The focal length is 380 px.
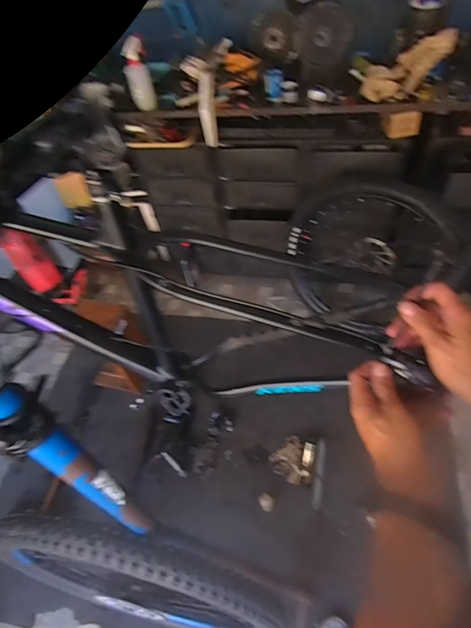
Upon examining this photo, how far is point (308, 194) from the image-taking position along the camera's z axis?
1.57 meters

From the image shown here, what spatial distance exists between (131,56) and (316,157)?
2.430 ft

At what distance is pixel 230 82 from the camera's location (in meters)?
1.37

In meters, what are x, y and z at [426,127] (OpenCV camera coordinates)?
(0.643, -0.626, 1.289)

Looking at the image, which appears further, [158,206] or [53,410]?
[158,206]

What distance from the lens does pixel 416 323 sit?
0.46m

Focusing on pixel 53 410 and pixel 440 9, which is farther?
pixel 53 410

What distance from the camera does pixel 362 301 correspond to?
169.1cm

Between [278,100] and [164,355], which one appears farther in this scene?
[278,100]

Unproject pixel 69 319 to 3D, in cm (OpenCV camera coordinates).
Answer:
(-31.4, 1.1, 72.5)

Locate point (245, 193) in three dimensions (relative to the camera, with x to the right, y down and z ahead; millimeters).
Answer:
(42, -516, 1637)

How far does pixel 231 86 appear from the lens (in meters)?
1.38

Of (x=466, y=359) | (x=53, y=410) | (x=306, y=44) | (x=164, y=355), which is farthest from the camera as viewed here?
(x=53, y=410)

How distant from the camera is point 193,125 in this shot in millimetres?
1446

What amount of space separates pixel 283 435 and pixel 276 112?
3.966 ft

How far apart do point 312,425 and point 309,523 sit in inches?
14.23

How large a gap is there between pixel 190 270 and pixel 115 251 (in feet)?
4.88

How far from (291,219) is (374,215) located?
0.35 m

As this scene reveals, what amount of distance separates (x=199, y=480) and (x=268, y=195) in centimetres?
117.8

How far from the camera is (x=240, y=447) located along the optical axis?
1528mm

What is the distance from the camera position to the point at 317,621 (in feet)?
3.80

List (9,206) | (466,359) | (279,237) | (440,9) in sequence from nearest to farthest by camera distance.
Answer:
1. (9,206)
2. (466,359)
3. (440,9)
4. (279,237)

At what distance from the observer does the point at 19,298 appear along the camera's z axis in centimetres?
69.7
